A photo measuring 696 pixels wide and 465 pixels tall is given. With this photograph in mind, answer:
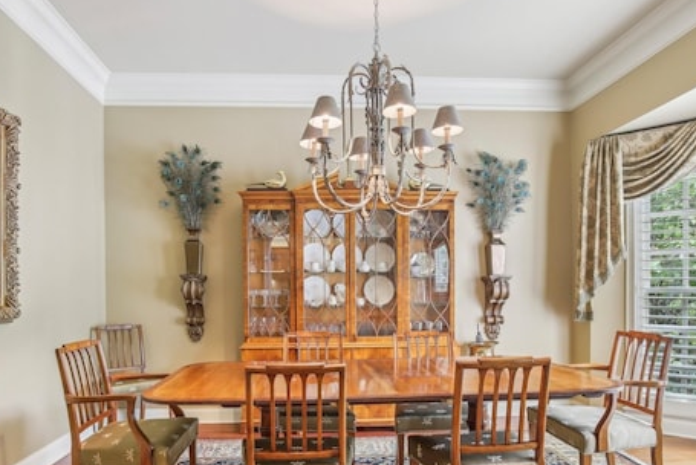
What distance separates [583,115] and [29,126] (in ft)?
13.8

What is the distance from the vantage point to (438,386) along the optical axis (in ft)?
7.49

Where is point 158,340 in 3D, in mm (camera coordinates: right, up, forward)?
(-1624, -925, 4100)

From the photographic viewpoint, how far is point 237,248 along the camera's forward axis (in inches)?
167

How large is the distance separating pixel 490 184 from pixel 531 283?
3.18 feet

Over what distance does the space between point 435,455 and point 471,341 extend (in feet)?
7.62

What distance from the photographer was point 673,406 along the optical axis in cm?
381

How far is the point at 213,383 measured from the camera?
7.75 ft

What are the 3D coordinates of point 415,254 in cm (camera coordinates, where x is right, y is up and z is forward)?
(56, -19, 416)

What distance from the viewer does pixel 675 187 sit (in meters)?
3.96

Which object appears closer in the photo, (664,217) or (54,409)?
(54,409)

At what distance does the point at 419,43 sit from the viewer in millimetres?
3722

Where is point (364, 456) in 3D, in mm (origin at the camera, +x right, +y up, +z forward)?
(111, -1505, 3223)

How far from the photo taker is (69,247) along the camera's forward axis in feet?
11.5

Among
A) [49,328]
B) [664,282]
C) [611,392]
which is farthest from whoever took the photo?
[664,282]

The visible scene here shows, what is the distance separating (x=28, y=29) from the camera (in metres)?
3.08

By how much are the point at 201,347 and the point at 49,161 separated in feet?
6.06

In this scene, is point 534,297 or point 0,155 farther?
point 534,297

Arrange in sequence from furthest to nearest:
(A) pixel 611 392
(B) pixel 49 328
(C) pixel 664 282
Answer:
(C) pixel 664 282 → (B) pixel 49 328 → (A) pixel 611 392

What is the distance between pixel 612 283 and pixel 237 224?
10.4ft

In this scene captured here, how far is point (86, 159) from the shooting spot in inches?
152

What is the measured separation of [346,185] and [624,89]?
218 cm

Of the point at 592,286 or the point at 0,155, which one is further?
the point at 592,286
